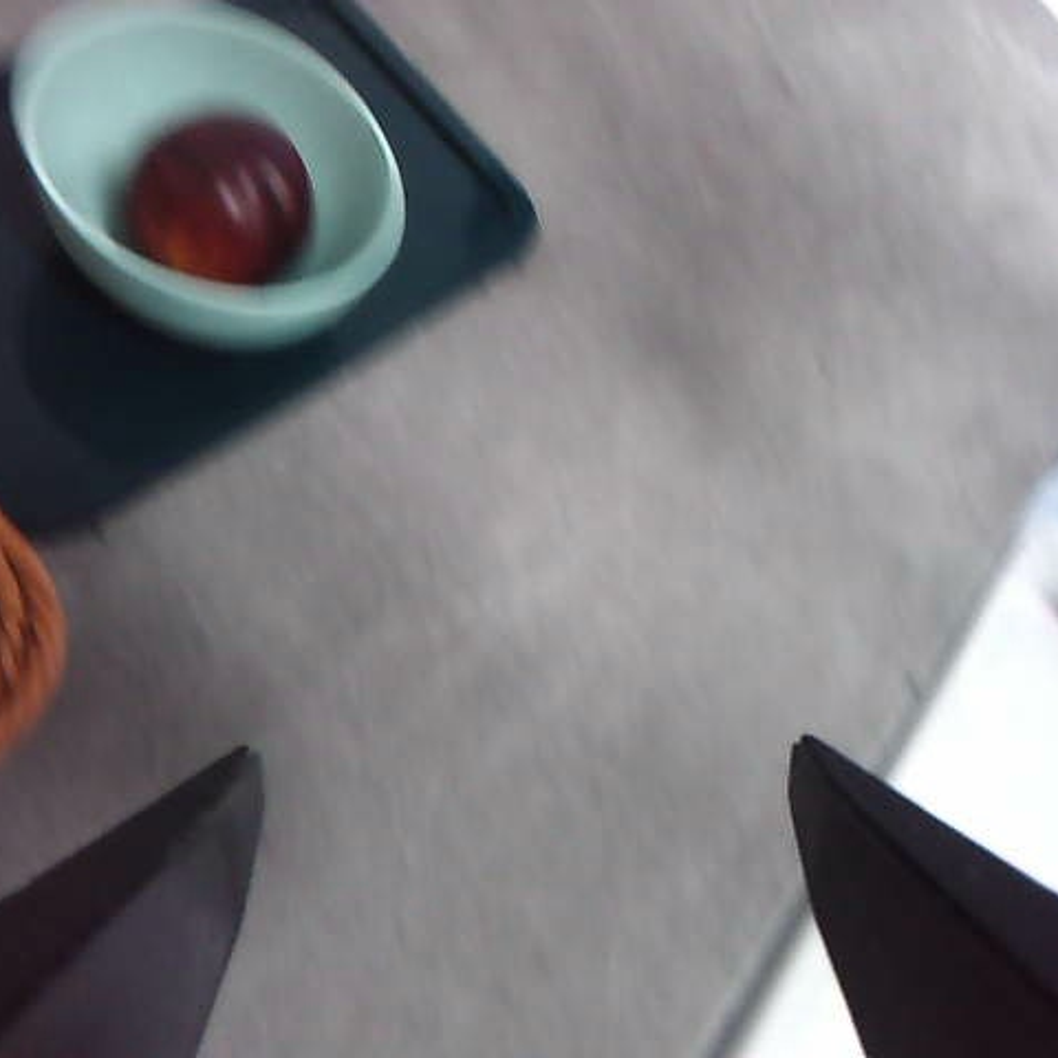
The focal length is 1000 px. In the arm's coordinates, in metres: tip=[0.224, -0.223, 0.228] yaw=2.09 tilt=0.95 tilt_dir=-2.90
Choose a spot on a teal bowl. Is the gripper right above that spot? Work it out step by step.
Teal bowl: at (109, 78)
Going straight down, the gripper lands at: (283, 984)
Error right in the picture ~ -0.102 m
Error up in the picture ~ 0.277 m
Picture right, in the arm's axes = (cos(yaw), sin(yaw)) = (cos(2.09), sin(2.09)) = (-0.496, 0.868)
Picture up, in the arm's axes = (-sin(yaw), cos(yaw)) = (-0.868, -0.496)
Move = error right * picture right + error up * picture up = -0.102 * (-0.496, 0.868) + 0.277 * (-0.868, -0.496) = (-0.190, -0.226) m
Goal = tip + move = (0.224, -0.223) + (-0.190, -0.226) = (0.034, -0.449) m
Length of the move = sqrt((-0.190)**2 + (-0.226)**2) = 0.295 m
Lined up (within 0.02 m)? 0.295 >= 0.02, so no
